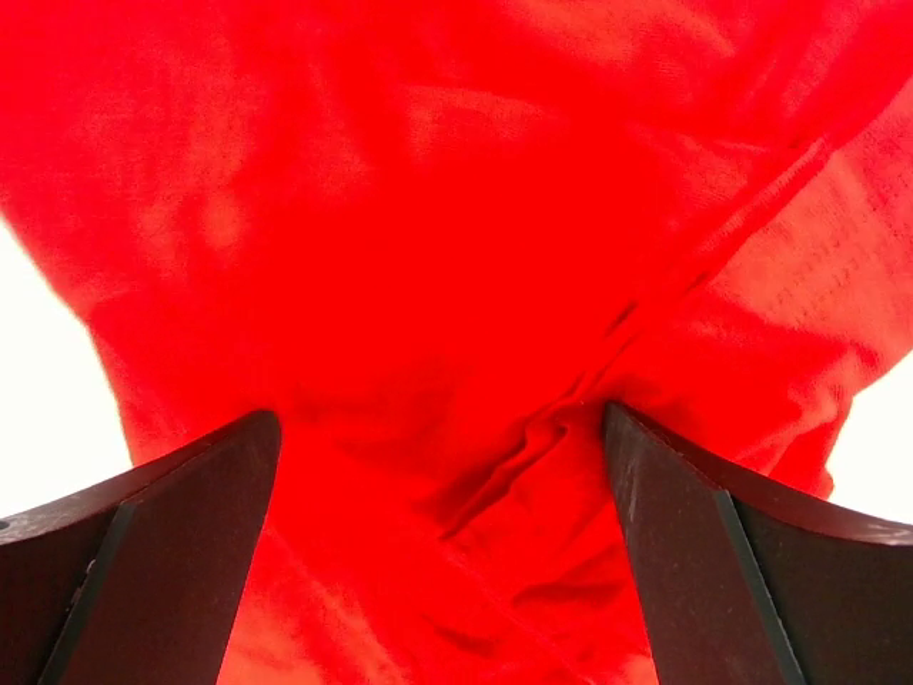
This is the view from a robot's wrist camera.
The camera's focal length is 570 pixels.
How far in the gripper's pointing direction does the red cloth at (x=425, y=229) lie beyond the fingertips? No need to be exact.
3cm
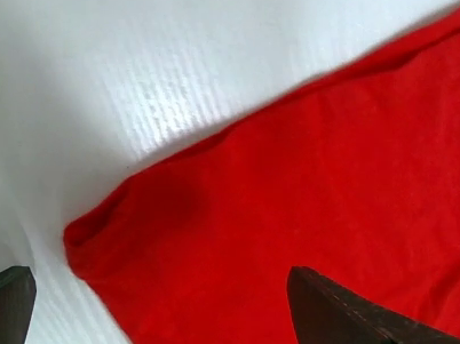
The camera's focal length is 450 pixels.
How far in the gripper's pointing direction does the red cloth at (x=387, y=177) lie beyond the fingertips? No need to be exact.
7cm
